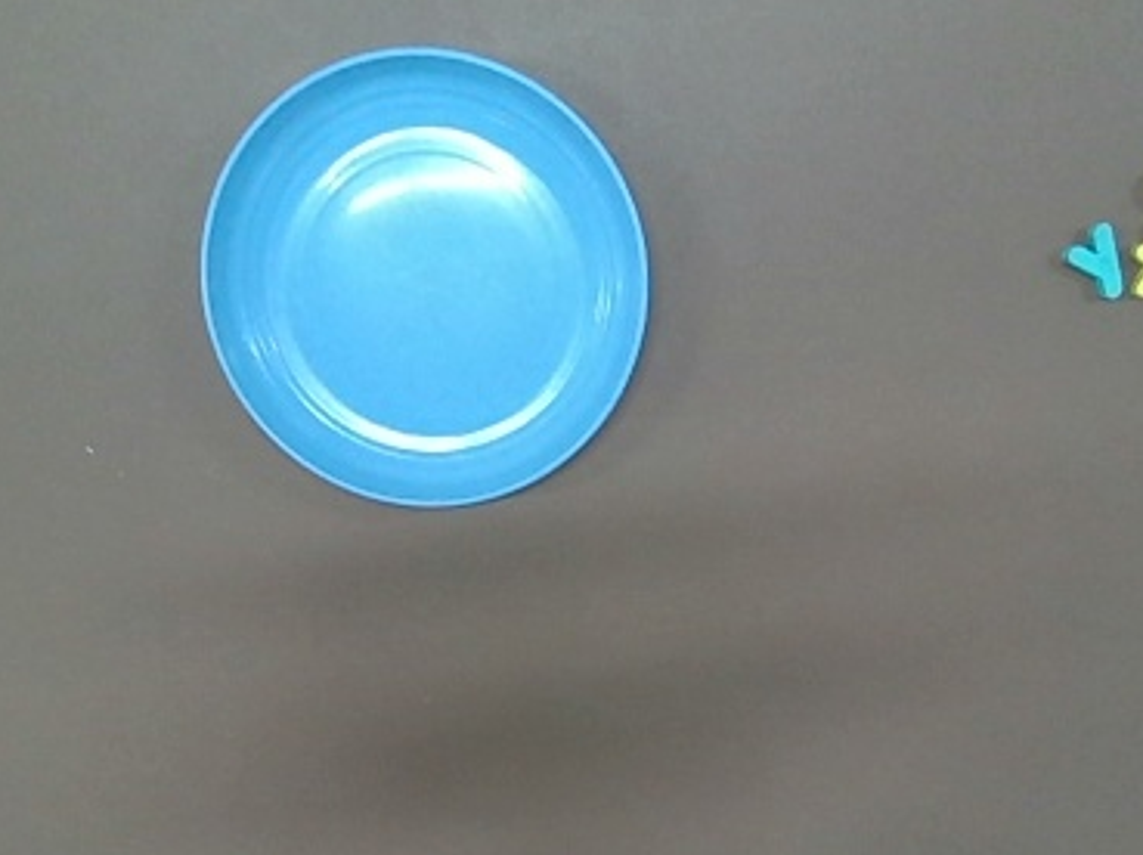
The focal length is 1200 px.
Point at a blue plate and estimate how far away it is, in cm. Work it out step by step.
Position in the image: (429, 277)
Edges: (425, 51), (425, 503)
Size in pixels = 503 − 51 = 452 px
Real size ≈ 19.7 cm
Distance from the camera = focal length × real size / size in pixels = 1200 × 19.7 / 452 = 52.3 cm
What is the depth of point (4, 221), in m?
0.54
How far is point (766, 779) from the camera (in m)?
0.63
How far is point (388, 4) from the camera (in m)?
0.52
